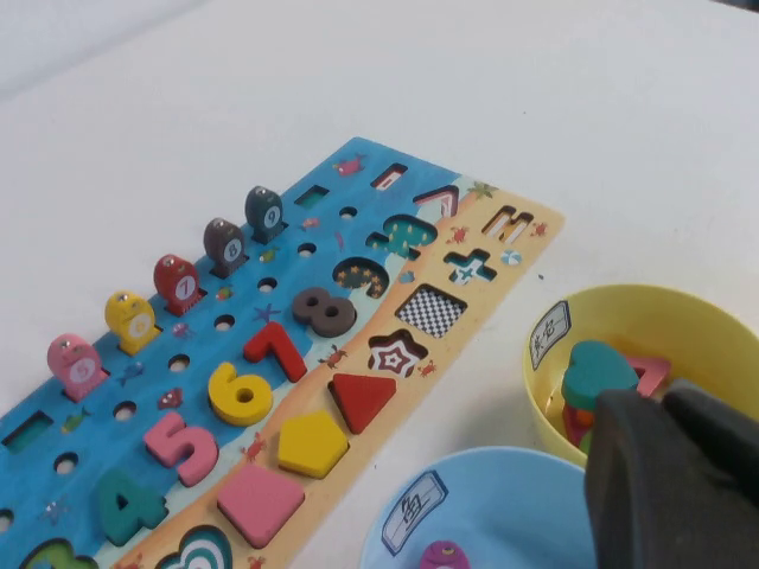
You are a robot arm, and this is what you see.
Can you estimate how wide the yellow pentagon near (312, 441) actually is?
Answer:
Around 3.4 centimeters
